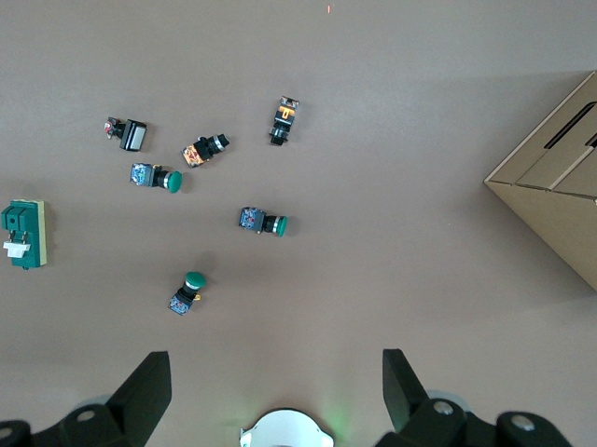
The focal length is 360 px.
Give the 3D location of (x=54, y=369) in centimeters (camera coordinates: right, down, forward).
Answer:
(-49.8, 29.3, 72.3)

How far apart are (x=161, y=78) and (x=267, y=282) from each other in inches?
15.76

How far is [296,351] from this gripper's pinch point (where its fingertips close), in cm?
56.8

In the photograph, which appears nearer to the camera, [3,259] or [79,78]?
[79,78]

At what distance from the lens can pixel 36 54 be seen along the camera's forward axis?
1.978 feet

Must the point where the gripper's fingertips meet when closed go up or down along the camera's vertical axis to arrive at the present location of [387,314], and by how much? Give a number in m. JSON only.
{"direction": "down", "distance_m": 0.109}

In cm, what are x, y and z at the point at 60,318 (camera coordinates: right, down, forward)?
(-47.1, 18.3, 70.0)

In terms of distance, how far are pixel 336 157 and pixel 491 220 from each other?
0.297 meters

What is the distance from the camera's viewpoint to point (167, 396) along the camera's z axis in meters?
0.146

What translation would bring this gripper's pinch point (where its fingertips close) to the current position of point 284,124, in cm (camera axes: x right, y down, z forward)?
(-1.6, -22.2, 41.9)

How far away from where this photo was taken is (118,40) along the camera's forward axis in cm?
59.5

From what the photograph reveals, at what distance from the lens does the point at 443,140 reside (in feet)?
2.010

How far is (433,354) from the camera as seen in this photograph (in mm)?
693

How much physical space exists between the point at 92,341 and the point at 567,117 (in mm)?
925

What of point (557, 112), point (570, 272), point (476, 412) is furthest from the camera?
point (476, 412)

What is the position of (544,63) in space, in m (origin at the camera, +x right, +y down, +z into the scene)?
(0.398, -0.264, 0.583)

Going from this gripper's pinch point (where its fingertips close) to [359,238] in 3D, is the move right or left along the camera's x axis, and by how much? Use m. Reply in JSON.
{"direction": "right", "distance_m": 0.117}

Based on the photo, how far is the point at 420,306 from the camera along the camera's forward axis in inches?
26.56

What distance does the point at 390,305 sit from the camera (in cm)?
67.6

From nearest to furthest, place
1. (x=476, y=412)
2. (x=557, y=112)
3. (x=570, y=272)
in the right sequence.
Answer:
1. (x=557, y=112)
2. (x=570, y=272)
3. (x=476, y=412)

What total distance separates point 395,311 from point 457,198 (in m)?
0.235

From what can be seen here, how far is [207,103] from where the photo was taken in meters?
0.612

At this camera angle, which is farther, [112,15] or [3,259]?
[3,259]

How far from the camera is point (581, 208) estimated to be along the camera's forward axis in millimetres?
416

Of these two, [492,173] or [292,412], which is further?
[292,412]

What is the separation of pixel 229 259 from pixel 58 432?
570 millimetres

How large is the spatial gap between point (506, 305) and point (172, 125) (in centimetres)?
69.0
